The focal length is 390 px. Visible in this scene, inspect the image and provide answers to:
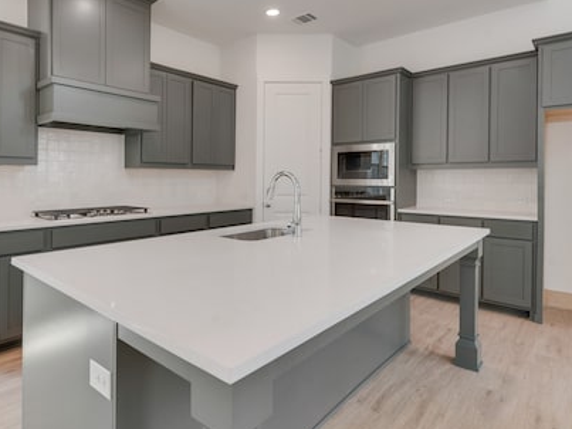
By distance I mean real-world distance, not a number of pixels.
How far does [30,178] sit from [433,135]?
13.3 feet

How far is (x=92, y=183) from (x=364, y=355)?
110 inches

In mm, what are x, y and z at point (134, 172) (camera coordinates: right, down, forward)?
(-1636, -450, 3969)

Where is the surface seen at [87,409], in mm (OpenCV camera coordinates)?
(-622, 603, 1191)

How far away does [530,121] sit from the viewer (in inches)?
154

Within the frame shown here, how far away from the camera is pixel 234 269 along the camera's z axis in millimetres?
1472

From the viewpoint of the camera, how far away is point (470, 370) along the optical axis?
9.18 feet

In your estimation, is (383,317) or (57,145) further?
(57,145)

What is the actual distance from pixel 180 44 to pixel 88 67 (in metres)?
1.71

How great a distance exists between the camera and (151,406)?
1188mm

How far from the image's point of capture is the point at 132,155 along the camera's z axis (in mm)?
3759

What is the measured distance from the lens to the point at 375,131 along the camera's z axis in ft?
14.6

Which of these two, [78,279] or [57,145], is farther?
[57,145]

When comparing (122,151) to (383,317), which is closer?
(383,317)

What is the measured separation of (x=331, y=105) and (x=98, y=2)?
276cm

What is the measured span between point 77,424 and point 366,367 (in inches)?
68.1

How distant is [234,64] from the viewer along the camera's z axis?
4779 millimetres

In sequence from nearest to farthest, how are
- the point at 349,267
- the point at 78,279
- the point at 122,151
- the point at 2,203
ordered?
1. the point at 78,279
2. the point at 349,267
3. the point at 2,203
4. the point at 122,151

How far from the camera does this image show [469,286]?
2.85m

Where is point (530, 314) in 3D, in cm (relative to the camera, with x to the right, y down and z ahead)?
(209, 85, 382)

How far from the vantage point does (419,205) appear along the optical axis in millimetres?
4819

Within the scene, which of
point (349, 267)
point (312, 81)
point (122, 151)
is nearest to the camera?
point (349, 267)

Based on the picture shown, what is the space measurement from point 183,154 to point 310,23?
2.02 m
